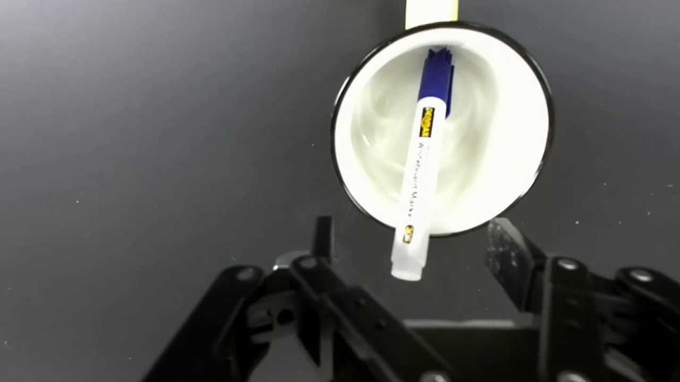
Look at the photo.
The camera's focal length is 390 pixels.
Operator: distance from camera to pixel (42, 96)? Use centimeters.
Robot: 26.2 cm
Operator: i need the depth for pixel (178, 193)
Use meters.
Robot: 0.281 m
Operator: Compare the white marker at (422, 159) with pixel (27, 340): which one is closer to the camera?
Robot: The white marker at (422, 159)
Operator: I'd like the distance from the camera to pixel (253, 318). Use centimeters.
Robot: 10.5 cm
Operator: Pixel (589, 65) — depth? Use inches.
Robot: 9.3 in
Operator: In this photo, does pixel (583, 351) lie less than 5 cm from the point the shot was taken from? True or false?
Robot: False
